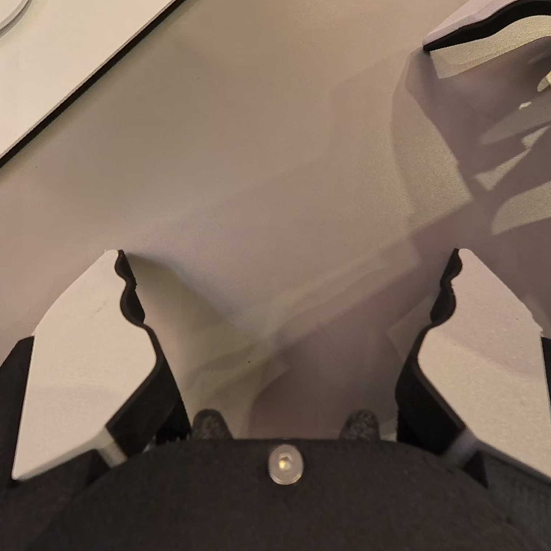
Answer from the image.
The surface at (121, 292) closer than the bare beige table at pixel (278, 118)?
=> yes
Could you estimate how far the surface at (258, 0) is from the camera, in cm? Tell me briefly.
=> Roughly 13.5 cm from the viewpoint.
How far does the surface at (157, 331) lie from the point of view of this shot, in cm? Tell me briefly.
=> Estimated at 13.5 cm.
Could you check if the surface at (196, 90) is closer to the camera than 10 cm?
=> no
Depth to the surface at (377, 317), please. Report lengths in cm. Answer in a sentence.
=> The camera is 13.1 cm from the surface at (377, 317).
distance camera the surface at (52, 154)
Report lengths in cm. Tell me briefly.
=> Roughly 13.8 cm.
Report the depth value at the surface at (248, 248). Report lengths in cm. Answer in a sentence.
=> It's 13.4 cm away.
